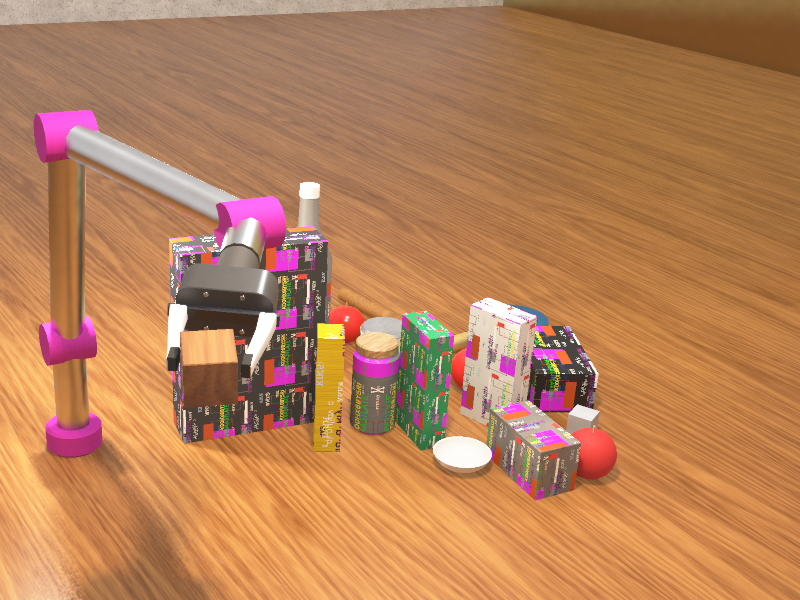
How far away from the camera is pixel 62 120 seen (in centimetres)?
120.3

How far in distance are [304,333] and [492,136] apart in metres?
1.77

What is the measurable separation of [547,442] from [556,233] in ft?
3.44

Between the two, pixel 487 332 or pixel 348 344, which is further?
pixel 348 344

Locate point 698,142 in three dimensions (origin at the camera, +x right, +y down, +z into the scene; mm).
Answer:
(903, -477, 3214)

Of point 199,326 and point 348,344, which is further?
point 348,344

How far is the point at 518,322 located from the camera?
58.13 inches

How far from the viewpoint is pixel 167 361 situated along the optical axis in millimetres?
932

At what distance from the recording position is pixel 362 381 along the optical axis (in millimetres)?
1489

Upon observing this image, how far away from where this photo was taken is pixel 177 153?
9.058 feet

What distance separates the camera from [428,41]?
453.3 cm

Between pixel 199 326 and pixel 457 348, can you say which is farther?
pixel 457 348

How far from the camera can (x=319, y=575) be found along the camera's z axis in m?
1.23

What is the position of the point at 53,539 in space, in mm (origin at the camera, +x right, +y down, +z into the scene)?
(-410, 284, 1258)

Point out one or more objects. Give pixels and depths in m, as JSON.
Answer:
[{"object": "box", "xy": [328, 387], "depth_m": 1.433}, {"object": "cube", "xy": [582, 418], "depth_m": 1.534}]

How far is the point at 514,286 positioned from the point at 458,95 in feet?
5.48

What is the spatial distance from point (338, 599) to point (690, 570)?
42.9cm

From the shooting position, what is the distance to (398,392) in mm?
1538
